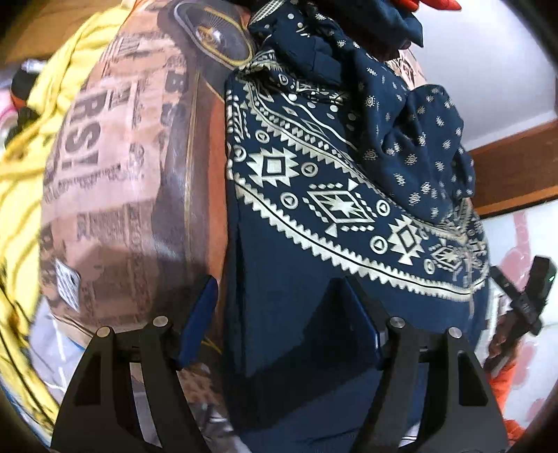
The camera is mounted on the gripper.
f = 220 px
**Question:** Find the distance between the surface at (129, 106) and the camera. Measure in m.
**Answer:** The surface at (129, 106) sits about 0.093 m away.

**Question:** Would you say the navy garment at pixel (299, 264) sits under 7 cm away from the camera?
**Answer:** no

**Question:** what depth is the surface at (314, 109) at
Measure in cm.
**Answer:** It's 16.6 cm away.

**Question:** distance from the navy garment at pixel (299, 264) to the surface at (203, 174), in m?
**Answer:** Close to 0.077 m.

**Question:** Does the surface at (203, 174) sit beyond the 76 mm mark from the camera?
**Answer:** yes

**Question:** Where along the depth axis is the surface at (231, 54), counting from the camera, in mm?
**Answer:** Maybe 138 mm.

